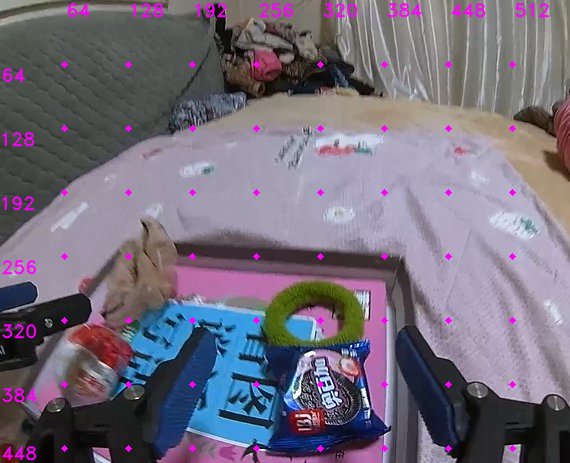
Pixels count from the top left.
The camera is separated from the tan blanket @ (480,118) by 93.3 cm.
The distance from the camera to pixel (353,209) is 35.5 cm.
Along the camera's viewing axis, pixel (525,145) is 64.5 cm out.
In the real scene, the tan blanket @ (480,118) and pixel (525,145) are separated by 35.0 cm, point to point.
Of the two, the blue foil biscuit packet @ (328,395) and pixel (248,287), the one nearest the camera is the blue foil biscuit packet @ (328,395).
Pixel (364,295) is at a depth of 24.3 cm.
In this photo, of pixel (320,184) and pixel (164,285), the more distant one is pixel (320,184).
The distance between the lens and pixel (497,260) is 25.3 cm.
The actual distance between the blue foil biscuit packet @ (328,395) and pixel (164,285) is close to 17.0 cm.
